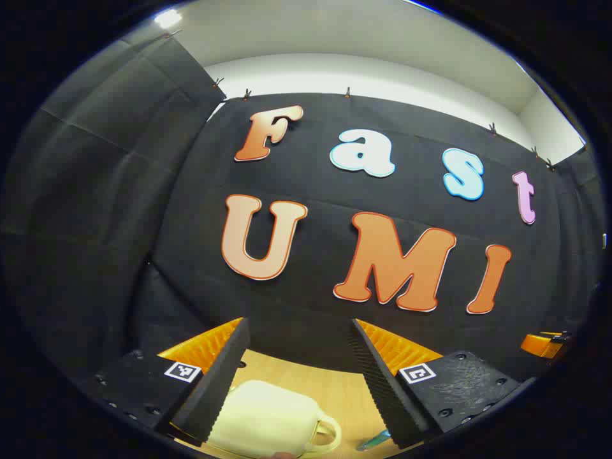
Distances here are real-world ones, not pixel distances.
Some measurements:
Measure pixel (262,228) to pixel (138,276), straight line.
about 25.3 inches
Need depth of pixel (265,215) from the camera.
about 28.2 inches
Is it more than 12 inches from the camera to pixel (247,172)? Write 1 for yes and 0 for no.
1
